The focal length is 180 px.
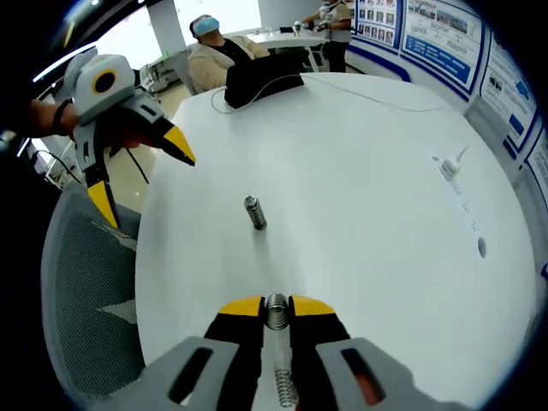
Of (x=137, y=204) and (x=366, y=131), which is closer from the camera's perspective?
(x=366, y=131)

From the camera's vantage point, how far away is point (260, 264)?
203 millimetres

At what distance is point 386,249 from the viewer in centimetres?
19.5

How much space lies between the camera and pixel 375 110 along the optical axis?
351 mm

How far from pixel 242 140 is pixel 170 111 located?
9.137 feet

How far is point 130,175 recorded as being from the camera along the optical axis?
1.52m

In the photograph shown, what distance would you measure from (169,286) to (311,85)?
582 millimetres

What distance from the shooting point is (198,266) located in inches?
8.11

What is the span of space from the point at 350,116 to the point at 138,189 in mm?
1866

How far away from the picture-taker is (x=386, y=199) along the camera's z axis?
0.751ft

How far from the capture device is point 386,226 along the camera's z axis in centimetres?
21.0

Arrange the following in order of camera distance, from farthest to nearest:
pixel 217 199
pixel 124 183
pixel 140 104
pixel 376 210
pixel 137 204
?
pixel 124 183
pixel 137 204
pixel 217 199
pixel 376 210
pixel 140 104

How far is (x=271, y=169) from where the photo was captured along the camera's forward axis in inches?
10.68

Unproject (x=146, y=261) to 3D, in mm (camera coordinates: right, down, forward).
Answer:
(-197, 75, 212)

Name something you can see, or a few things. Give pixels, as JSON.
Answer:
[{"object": "mesh chair", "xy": [86, 292]}, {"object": "spring", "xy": [274, 314]}]

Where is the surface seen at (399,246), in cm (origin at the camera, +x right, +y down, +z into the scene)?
(16.0, 4.5, 19.5)

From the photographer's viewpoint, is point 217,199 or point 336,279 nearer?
point 336,279

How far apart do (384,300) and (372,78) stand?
2.419 ft
